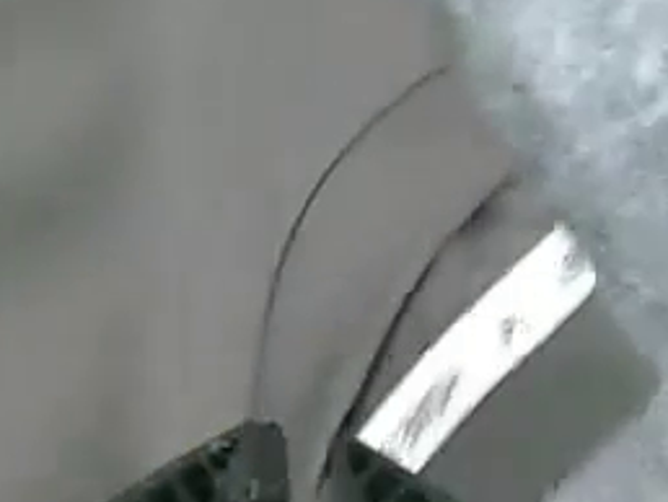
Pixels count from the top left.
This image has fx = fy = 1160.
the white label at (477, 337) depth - 19.0 cm.
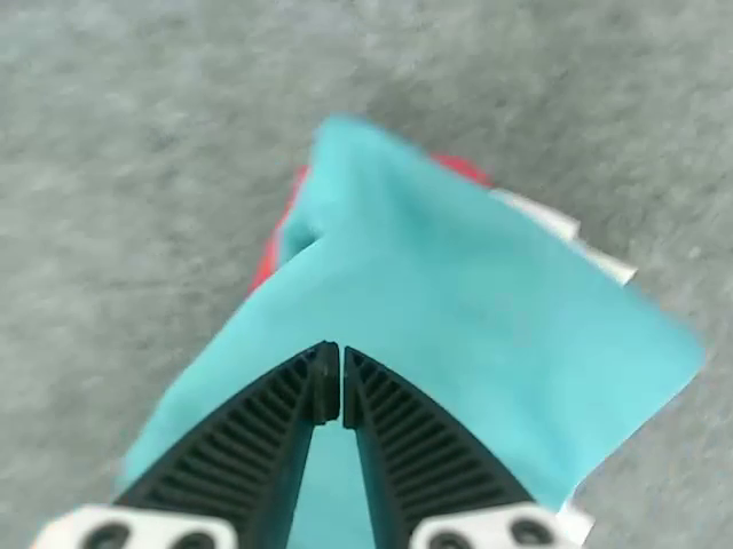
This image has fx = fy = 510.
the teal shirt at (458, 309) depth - 19.3 cm.
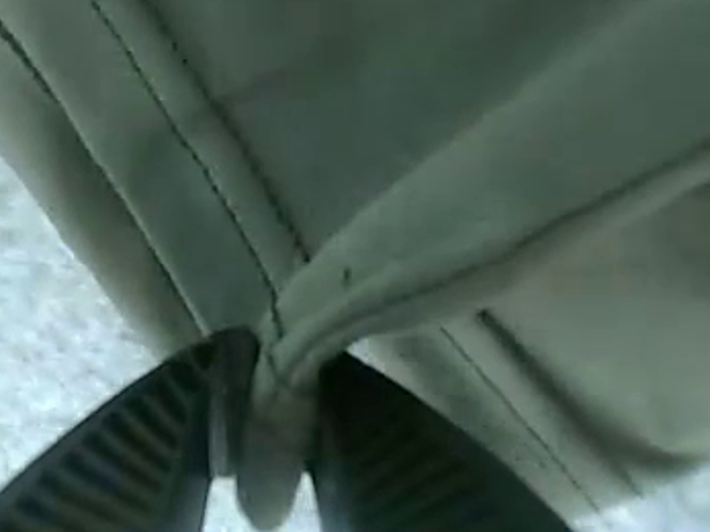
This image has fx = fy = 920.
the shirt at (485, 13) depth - 13.6 cm.
